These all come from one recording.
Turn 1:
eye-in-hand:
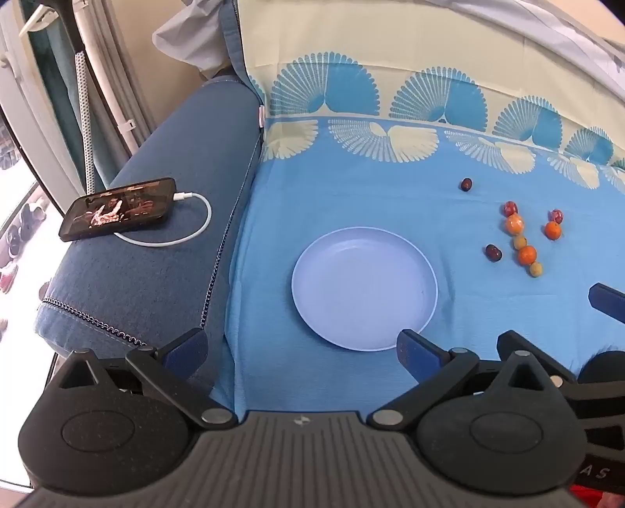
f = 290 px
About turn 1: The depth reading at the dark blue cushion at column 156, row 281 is 28cm.
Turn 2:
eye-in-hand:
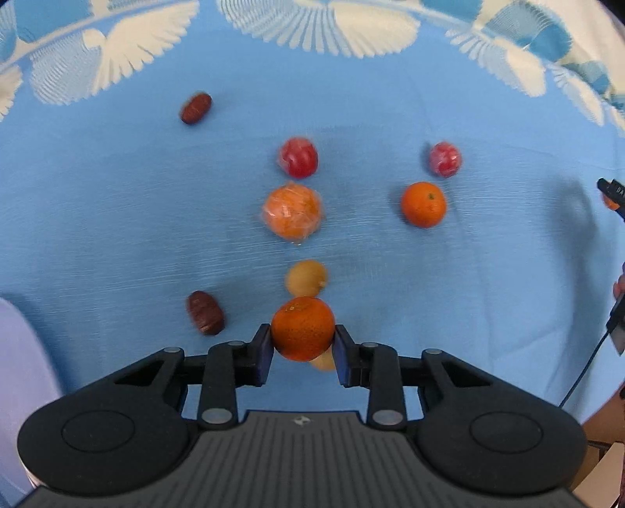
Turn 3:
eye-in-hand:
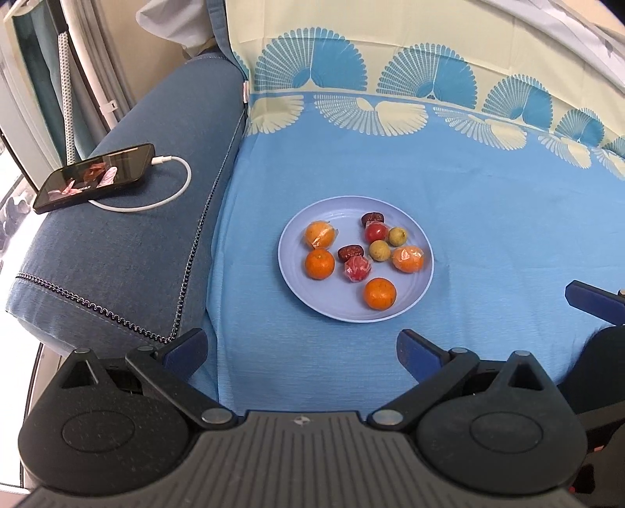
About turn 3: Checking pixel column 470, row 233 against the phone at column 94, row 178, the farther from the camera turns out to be pixel column 470, row 233.
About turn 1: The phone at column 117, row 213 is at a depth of 28cm.
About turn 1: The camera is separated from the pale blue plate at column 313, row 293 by 39cm.
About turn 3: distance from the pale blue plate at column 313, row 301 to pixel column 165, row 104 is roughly 38cm
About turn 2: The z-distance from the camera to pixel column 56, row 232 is 19cm.
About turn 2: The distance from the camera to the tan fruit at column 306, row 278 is 19cm.
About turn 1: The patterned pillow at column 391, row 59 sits 53cm from the camera.
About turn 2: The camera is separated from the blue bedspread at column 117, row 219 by 20cm.
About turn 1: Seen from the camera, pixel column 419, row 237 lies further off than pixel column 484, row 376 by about 37cm.
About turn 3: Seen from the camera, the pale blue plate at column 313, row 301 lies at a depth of 33cm.
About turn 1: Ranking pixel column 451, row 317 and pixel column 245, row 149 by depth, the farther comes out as pixel column 245, row 149.
